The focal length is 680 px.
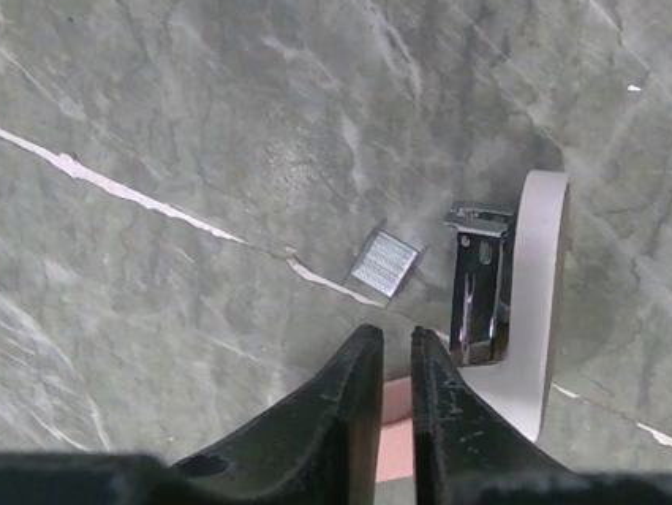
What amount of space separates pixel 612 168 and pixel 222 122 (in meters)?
0.092

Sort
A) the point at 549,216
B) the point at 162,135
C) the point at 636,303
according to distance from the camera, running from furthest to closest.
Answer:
1. the point at 162,135
2. the point at 636,303
3. the point at 549,216

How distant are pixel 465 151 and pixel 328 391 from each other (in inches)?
2.79

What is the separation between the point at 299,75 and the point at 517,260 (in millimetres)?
65

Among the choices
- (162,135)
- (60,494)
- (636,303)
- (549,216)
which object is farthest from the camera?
(162,135)

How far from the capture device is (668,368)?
0.156 meters

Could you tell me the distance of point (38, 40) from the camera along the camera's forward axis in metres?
0.178

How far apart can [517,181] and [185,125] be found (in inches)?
3.23

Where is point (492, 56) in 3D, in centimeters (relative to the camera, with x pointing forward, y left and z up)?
(13.9, -3.3, 4.1)

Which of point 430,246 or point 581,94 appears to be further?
point 430,246

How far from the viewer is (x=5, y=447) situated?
267 millimetres

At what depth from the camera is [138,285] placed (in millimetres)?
205

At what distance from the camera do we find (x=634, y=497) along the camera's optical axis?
3.2 centimetres

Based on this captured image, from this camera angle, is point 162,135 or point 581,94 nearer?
point 581,94

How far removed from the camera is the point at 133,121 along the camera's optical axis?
17.9 centimetres

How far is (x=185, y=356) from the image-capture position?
0.212 metres

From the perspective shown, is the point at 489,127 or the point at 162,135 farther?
the point at 162,135

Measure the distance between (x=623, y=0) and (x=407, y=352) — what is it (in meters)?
0.101

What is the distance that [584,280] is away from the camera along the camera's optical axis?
0.154 meters

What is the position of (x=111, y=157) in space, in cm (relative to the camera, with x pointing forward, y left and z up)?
(18.7, 5.8, 2.5)

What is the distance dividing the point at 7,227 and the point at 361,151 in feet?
0.379

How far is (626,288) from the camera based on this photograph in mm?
151

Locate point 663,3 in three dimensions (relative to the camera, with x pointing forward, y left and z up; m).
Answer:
(0.122, -0.062, 0.047)
